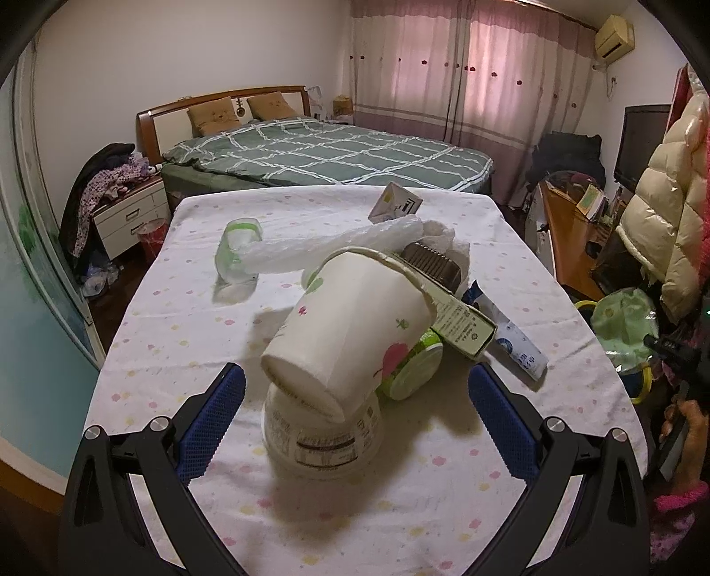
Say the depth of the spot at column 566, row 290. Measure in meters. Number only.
0.66
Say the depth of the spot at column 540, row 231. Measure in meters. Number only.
1.30
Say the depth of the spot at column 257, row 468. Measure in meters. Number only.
0.16
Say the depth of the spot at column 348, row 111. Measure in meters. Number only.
3.04
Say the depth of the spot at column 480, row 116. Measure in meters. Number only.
2.27
